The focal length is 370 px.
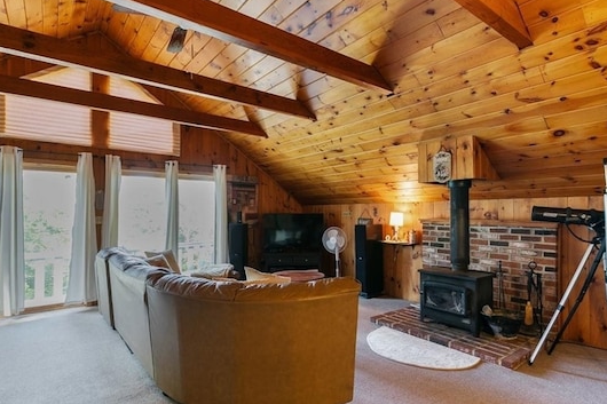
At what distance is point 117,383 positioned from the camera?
2733 millimetres

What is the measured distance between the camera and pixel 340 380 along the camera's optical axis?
2310 mm

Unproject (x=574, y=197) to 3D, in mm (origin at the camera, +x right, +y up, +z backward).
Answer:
(2677, 45, -3583)

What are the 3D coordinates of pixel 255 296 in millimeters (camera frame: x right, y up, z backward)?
(-277, -557, -2133)

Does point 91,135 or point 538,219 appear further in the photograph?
point 91,135

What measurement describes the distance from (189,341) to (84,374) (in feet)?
4.33

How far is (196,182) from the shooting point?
6075 mm

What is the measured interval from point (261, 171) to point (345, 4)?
161 inches

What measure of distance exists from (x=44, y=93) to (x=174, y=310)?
3.01 meters

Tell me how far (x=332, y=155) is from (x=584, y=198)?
9.27 ft

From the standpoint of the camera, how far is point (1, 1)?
3.39 meters

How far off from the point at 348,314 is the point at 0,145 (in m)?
4.78

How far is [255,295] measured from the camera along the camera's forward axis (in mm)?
2137

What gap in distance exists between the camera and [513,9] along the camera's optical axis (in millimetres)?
2292

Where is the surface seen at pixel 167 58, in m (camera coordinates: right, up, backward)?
(-1.73, 1.83, -4.74)

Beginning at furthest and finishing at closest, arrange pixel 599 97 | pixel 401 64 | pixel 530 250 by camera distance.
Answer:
pixel 530 250, pixel 401 64, pixel 599 97

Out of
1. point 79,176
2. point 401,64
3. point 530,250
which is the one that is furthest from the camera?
point 79,176

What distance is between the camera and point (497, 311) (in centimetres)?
352

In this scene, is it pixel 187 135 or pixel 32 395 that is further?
pixel 187 135

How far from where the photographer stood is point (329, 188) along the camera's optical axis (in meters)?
6.02

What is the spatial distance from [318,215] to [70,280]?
3711 millimetres

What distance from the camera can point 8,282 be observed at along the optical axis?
4.48m

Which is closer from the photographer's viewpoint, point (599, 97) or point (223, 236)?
point (599, 97)
